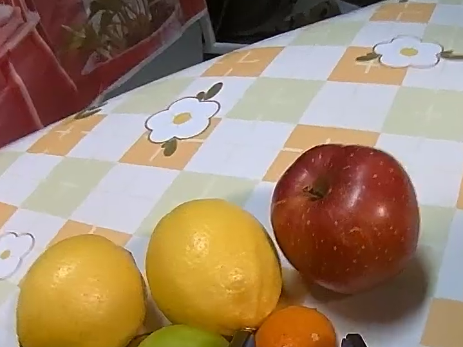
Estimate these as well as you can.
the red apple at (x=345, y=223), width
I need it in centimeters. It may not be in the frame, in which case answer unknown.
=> About 6.0cm.
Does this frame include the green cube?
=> no
